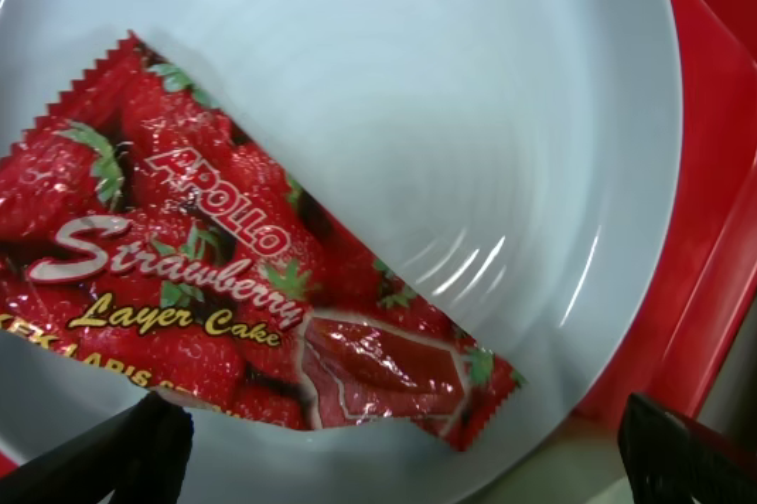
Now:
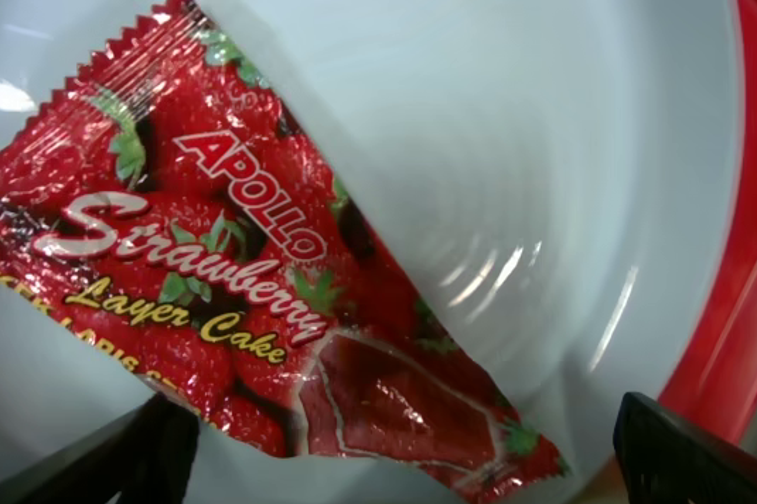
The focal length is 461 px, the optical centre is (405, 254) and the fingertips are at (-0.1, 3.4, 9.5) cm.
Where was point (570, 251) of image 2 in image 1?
[538, 230]
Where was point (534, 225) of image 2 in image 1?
[503, 206]
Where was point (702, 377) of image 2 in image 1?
[668, 345]
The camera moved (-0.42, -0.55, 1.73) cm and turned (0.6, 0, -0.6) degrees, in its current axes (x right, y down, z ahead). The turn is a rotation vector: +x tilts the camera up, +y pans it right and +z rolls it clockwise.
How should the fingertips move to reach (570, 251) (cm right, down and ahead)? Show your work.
Match in image 1: (538, 230)
Lens distortion: small
With the camera's turn undone = (538, 230) rotated by (-0.6, 0, 0.6) degrees = (538, 236)
Disparity in x = 538 - 570 = -32 px
Pixels from centre = 538 - 405 = 133 px
Depth = (focal length * move right - pixels from centre * move ahead) / disparity = (461 * (-0.42) - 133 * 1.73) / (-32) = (-193.62 - 230.09) / (-32) = -423.71 / (-32) = 13.2 cm
Right of the camera = (x - centre x) * depth / focal length = (570 - 405) * 13.2 / 461 = 4.7 cm
Down from the camera = (y - centre y) * depth / focal length = (251 - 254) * 13.2 / 461 = -0.1 cm
From the fingertips = (right, down, depth) - fingertips = (4.7, -0.1, 13.2) - (-0.1, 3.4, 9.5) = (4.8, -3.5, 3.7) cm
Between the fingers? no
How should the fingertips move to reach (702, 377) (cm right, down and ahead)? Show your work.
Match in image 1: (668, 345)
Lens distortion: small
With the camera's turn undone = (668, 345) rotated by (-0.6, 0, 0.6) degrees = (668, 353)
Disparity in x = 668 - 702 = -34 px
Pixels from centre = 668 - 405 = 263 px
Depth = (focal length * move right - pixels from centre * move ahead) / disparity = (461 * (-0.42) - 263 * 1.73) / (-34) = (-193.62 - 454.99) / (-34) = -648.61 / (-34) = 19.1 cm
Right of the camera ~ 12.5 cm
Down from the camera ~ 5.2 cm
From the fingertips = (right, down, depth) - fingertips = (12.5, 5.2, 19.1) - (-0.1, 3.4, 9.5) = (12.6, 1.8, 9.6) cm
Between the fingers? no
